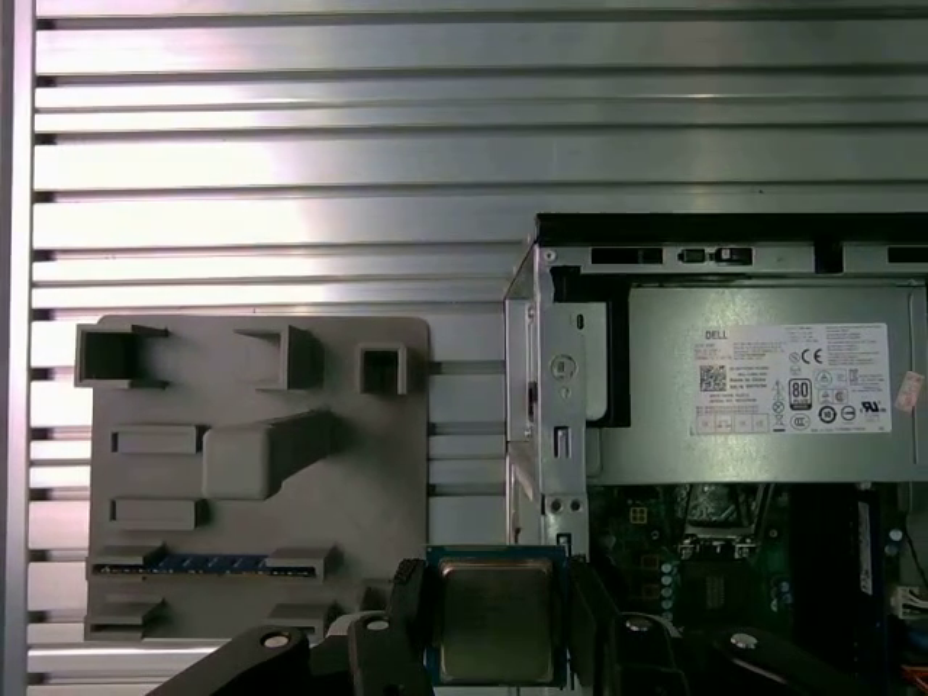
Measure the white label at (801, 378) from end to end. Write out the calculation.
True size ≈ 7.5 cm
Endpoints: (698, 381), (888, 377)
Size in pixels = √((888 - 698)² + (381 - 377)²) = 190 px
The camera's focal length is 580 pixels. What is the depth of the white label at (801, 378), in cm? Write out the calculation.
Distance from the camera = focal length · true size / size in pixels = 580 · 7.5 / 190 = 22.9 cm
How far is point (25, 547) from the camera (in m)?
0.376
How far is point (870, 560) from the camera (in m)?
0.333
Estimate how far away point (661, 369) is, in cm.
22.1
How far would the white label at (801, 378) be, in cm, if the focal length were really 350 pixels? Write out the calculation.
Distance from the camera = focal length · true size / size in pixels = 350 · 7.5 / 190 = 13.8 cm
